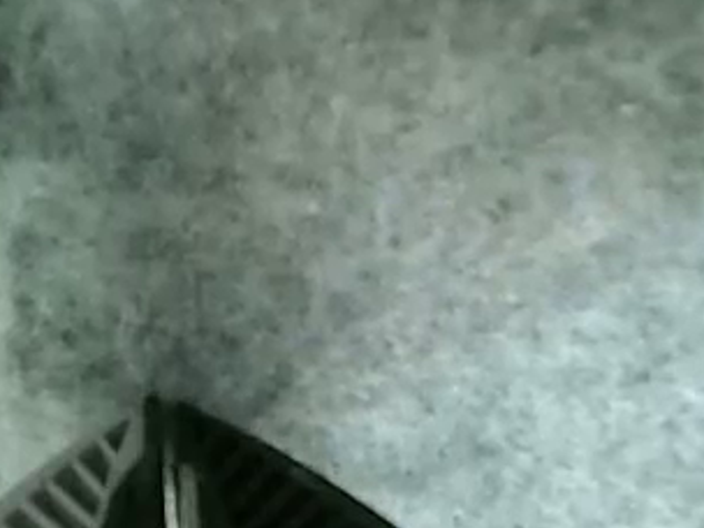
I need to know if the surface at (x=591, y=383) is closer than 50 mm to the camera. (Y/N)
N.
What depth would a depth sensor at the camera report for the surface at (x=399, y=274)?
107 mm.
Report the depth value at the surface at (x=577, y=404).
113 mm.
